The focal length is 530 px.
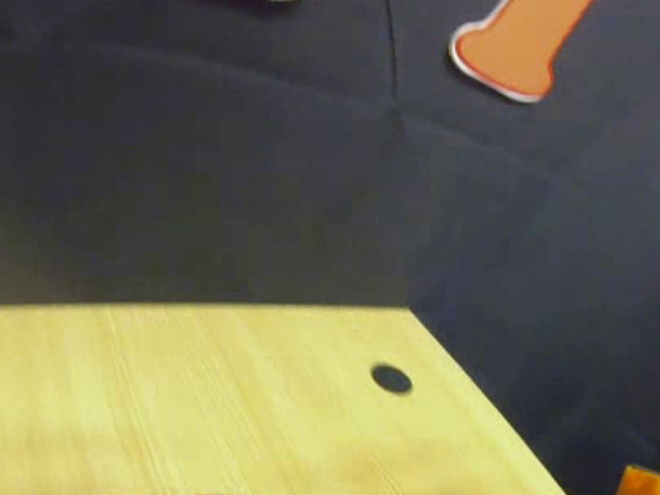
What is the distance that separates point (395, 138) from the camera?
458 mm

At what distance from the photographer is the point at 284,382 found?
534 mm

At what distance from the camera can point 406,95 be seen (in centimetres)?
42.7

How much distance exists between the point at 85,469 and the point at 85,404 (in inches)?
3.60

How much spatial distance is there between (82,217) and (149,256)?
91mm

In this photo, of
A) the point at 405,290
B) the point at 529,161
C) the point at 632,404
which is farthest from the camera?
the point at 632,404

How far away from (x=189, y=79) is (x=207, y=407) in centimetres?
33.4

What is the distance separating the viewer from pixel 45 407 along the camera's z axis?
40.8cm

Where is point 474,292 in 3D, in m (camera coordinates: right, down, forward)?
(0.191, 0.060, 0.678)

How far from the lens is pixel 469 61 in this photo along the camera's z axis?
0.423 meters

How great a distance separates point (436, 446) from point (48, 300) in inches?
18.45

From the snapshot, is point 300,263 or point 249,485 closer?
point 249,485

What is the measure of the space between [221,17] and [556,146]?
345 millimetres

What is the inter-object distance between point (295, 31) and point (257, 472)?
40.4 centimetres

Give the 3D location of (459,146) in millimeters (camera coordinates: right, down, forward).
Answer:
(121, -111, 478)

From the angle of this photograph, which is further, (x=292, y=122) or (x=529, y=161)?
(x=529, y=161)

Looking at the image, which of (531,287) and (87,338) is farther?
(531,287)

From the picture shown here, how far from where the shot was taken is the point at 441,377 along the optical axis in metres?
0.646

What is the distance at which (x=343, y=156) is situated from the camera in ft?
1.523

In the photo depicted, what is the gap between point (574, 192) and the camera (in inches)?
21.88

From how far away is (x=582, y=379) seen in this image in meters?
0.822

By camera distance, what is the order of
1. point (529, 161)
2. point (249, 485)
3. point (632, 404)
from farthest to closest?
point (632, 404)
point (529, 161)
point (249, 485)

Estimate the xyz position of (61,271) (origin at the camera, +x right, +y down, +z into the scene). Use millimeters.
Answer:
(-278, 17, 499)
